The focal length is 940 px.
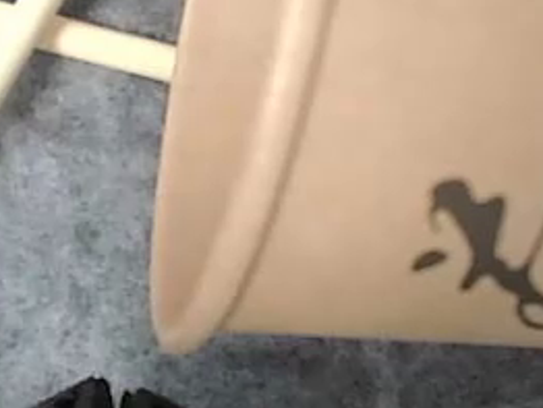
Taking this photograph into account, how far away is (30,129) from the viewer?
142mm

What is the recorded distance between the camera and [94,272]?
139 millimetres

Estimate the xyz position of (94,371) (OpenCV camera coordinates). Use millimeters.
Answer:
(-26, 25, 138)

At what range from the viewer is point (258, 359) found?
0.458 feet

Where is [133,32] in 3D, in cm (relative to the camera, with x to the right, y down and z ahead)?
(-2.1, -2.6, 14.4)

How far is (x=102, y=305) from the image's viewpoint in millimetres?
139

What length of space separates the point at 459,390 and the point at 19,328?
65 mm

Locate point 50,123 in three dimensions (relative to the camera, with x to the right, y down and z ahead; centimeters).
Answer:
(-3.4, -1.2, 14.2)

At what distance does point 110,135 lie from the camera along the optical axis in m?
0.14

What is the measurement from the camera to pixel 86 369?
13.8cm

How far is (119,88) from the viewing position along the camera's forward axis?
143 millimetres

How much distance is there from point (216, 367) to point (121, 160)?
0.113 feet

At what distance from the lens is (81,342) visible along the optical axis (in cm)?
13.8

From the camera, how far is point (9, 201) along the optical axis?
14.0 cm
